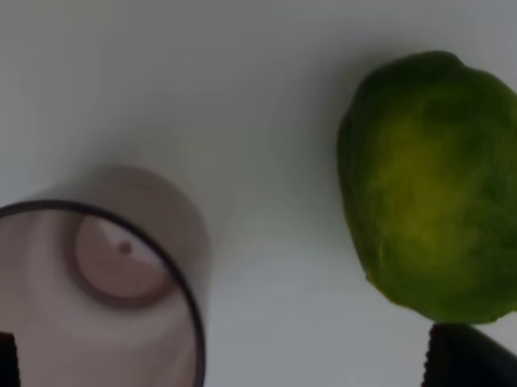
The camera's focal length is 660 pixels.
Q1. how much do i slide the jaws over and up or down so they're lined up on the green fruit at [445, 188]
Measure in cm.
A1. Right: 6 cm / up: 1 cm

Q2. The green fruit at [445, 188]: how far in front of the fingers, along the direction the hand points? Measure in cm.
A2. Approx. 5 cm

